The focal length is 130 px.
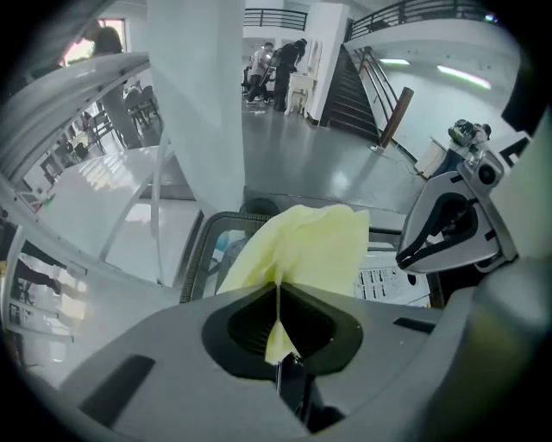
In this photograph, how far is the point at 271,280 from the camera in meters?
0.11

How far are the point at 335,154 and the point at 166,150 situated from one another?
5.702ft

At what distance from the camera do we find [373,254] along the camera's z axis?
5.90 inches

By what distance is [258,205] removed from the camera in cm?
79.9

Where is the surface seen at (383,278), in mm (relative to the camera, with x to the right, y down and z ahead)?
(137, 76, 128)

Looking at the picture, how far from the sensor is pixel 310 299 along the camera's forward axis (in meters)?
0.07

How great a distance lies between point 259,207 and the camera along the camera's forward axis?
79.0 centimetres

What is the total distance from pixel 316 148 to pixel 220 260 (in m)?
1.78

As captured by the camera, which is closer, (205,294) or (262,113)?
(205,294)

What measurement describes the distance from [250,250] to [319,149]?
69.72 inches

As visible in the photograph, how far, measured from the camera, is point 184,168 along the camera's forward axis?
45.0 centimetres

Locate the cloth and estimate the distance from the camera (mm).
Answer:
(302, 245), 125 mm

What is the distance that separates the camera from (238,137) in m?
0.52

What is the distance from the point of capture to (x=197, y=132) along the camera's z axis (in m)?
0.34

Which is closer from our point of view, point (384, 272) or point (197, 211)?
point (384, 272)

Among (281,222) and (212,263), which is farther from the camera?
(212,263)

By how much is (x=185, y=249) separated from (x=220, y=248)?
2.102ft

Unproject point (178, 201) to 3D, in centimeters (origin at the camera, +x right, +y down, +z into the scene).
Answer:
(-72.2, -12.8, 84.1)
